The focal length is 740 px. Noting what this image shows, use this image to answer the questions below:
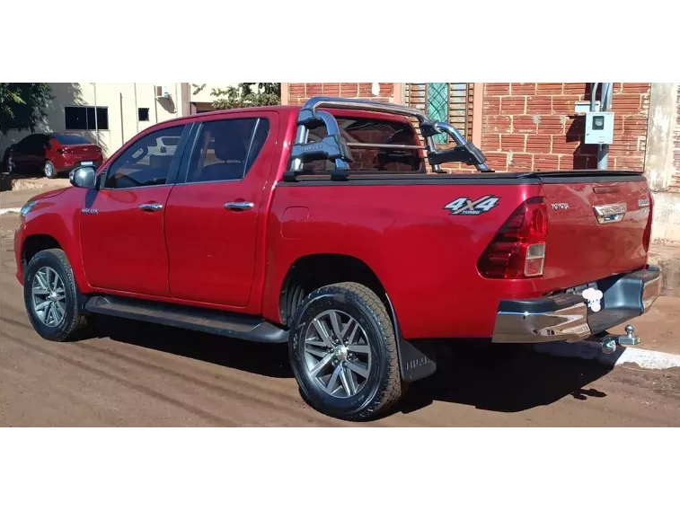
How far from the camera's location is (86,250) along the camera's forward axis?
245 inches

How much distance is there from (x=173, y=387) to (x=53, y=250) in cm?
206

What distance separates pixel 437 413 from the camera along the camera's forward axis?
4757mm

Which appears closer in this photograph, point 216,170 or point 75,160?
point 216,170

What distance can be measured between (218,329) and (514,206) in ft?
7.64

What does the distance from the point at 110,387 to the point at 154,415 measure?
717 millimetres

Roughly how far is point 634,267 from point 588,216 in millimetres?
857

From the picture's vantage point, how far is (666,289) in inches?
310

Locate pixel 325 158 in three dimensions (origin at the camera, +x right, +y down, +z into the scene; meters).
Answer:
(-0.10, -0.66, 5.04)

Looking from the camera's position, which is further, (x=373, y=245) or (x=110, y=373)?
(x=110, y=373)

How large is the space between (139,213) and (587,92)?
6.52 m

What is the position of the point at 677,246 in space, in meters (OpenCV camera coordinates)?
(4.09, -0.10, 8.91)

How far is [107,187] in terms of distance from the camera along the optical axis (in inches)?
243

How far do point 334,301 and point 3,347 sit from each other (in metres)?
3.43

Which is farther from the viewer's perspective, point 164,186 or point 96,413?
point 164,186

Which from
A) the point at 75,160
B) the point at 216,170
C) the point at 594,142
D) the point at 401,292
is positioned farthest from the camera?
the point at 75,160

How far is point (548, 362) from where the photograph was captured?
5.92 m

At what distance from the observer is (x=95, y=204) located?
615cm

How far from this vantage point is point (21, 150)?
77.6ft

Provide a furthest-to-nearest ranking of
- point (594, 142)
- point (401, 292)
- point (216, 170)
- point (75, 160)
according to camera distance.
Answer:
point (75, 160)
point (594, 142)
point (216, 170)
point (401, 292)

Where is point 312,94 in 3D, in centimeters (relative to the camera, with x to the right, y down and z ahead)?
(-49, -282, 1298)

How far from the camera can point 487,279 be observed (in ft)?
12.9

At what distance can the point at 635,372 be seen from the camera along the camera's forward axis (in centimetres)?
567
